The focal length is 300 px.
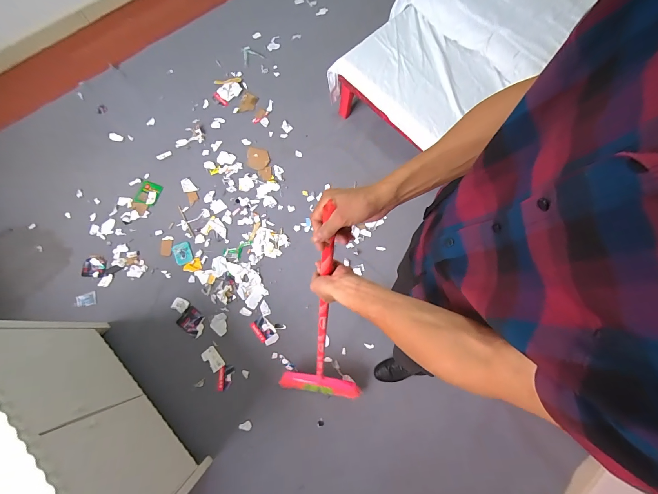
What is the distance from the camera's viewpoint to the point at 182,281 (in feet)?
4.521

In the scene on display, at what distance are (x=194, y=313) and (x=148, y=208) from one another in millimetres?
576

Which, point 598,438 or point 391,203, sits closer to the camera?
point 598,438

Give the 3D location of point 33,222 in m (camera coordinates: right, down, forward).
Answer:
(-1.425, -0.116, 1.432)

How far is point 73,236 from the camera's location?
143.3 cm

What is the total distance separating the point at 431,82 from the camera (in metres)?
1.285

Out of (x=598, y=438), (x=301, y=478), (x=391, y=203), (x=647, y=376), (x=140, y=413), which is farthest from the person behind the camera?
(x=301, y=478)

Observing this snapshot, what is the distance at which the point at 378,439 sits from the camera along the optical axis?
51.35 inches

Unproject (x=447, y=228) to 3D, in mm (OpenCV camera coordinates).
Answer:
(162, -25, 408)

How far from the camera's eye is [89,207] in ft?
4.832

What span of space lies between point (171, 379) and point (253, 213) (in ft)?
2.665

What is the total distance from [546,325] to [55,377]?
1.236 metres

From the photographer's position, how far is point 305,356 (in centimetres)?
132.6

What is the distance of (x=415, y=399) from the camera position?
130.9cm

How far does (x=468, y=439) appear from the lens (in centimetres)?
127.5

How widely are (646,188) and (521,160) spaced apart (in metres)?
0.145

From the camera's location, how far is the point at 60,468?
2.290 ft

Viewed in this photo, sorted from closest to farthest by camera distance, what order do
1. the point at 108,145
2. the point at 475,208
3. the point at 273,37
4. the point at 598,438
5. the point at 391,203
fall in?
1. the point at 598,438
2. the point at 475,208
3. the point at 391,203
4. the point at 108,145
5. the point at 273,37

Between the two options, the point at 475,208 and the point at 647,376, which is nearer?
the point at 647,376

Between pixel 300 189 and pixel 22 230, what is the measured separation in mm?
1331

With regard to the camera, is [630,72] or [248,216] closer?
[630,72]

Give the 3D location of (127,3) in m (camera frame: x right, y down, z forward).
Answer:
(-1.272, -1.532, 1.874)

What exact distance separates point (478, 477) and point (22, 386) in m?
1.620
